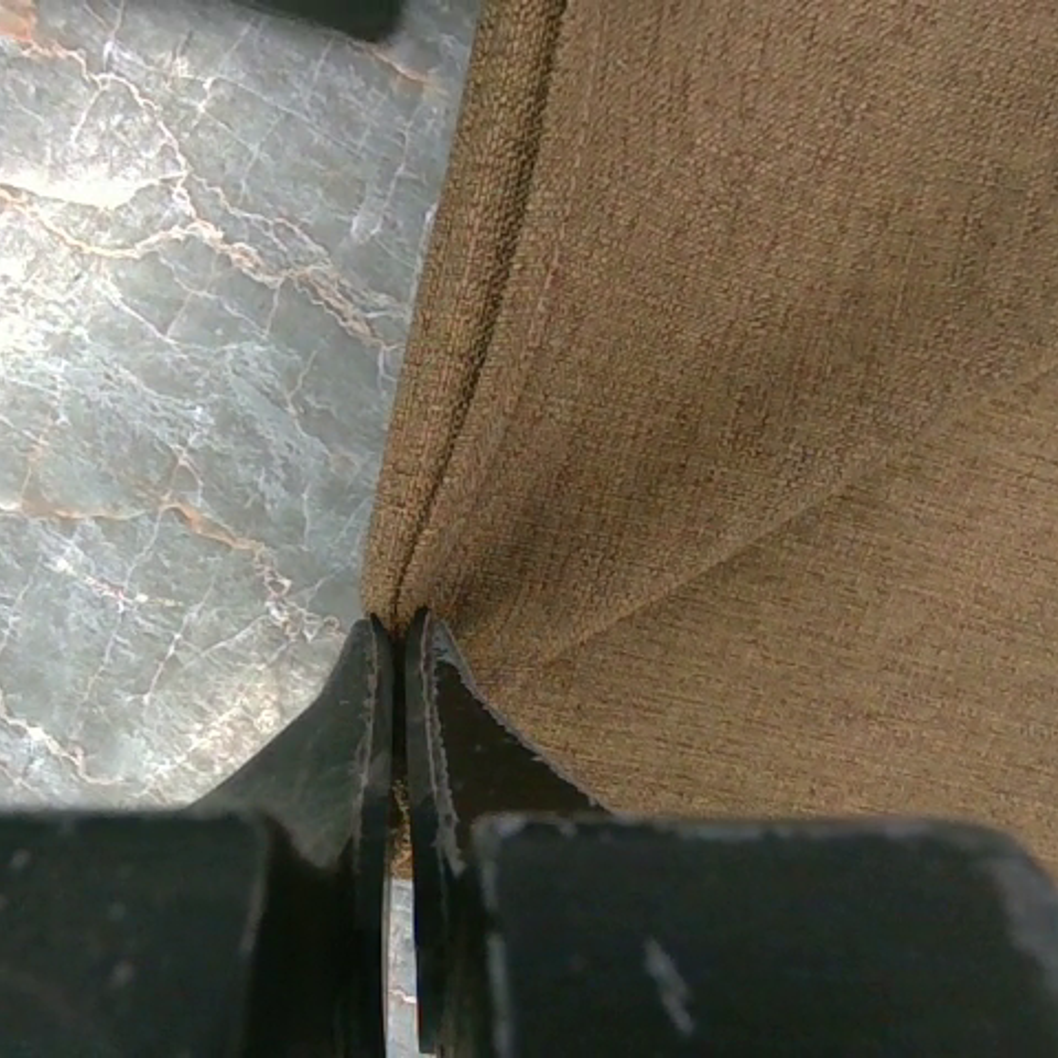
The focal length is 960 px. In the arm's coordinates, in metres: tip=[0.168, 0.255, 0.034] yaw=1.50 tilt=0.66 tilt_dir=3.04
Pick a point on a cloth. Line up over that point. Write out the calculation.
Cloth: at (862, 512)
Going straight down, the gripper lands at: (402, 590)
Error right in the image ≈ 0.082 m
Error up in the image ≈ 0.015 m
Image right, in the arm's axes = (cos(yaw), sin(yaw)) = (cos(1.50), sin(1.50)) = (0.071, 0.997)
Image up, in the arm's axes = (-sin(yaw), cos(yaw)) = (-0.997, 0.071)
Move = error right × image right + error up × image up = 0.082 × (0.071, 0.997) + 0.015 × (-0.997, 0.071) = (-0.009, 0.083) m
Target = tip + move = (0.168, 0.255) + (-0.009, 0.083) = (0.159, 0.338) m
Length of the move = √((-0.009)² + 0.083²) = 0.083 m
Lined up before moving (within 0.02 m)? 0.083 ≥ 0.02, so no
